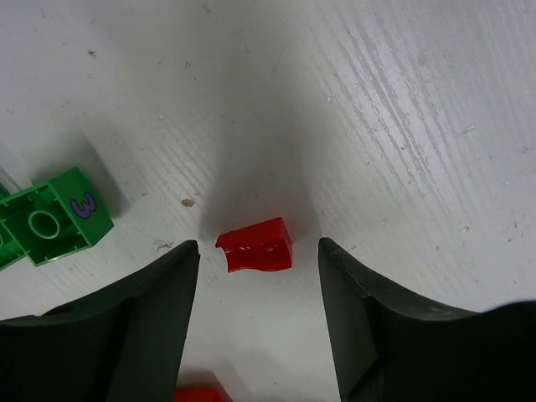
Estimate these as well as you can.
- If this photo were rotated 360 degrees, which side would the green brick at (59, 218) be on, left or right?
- left
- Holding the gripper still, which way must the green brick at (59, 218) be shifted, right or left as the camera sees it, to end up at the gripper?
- right
